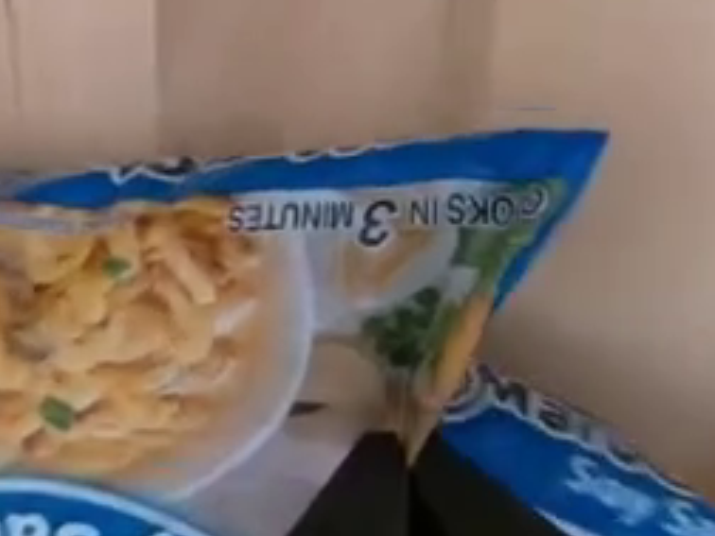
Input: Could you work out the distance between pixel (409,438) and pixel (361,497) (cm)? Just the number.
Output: 2.0
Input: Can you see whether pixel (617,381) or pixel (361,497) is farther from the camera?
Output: pixel (617,381)
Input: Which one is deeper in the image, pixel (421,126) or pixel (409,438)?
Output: pixel (421,126)
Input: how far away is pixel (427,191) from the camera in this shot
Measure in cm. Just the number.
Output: 10.7
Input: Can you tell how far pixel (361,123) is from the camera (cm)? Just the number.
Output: 13.5
